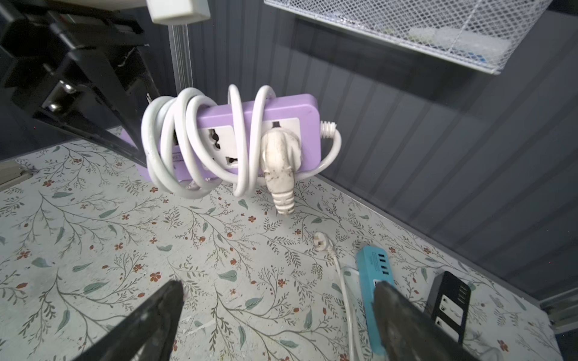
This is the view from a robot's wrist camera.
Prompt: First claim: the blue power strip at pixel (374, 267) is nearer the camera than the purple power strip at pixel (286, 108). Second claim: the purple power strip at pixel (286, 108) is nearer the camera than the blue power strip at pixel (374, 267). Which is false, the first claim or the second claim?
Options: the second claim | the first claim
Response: the first claim

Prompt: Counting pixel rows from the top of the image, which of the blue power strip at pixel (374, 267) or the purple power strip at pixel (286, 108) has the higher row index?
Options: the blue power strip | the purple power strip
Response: the blue power strip

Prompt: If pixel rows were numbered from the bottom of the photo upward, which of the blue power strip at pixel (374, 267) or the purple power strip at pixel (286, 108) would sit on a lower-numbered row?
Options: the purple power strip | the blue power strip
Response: the blue power strip

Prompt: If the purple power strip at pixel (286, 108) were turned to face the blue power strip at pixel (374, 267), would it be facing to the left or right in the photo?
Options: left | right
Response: right

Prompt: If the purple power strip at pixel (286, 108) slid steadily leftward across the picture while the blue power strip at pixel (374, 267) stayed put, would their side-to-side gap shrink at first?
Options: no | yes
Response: no

